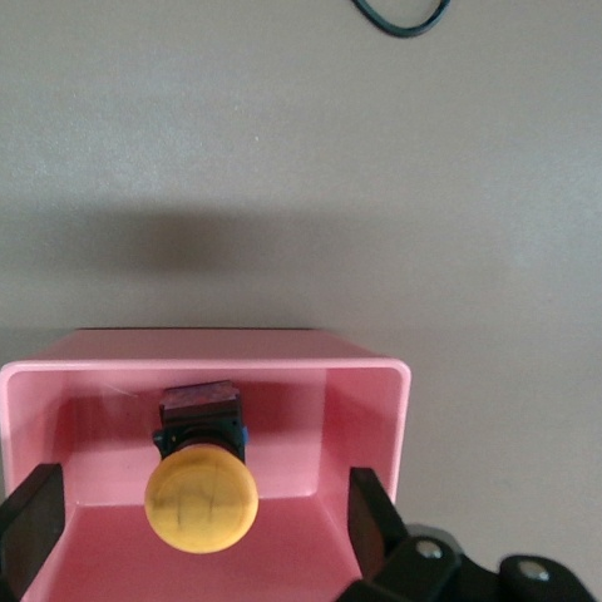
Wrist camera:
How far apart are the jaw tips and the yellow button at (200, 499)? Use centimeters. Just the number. 0.8
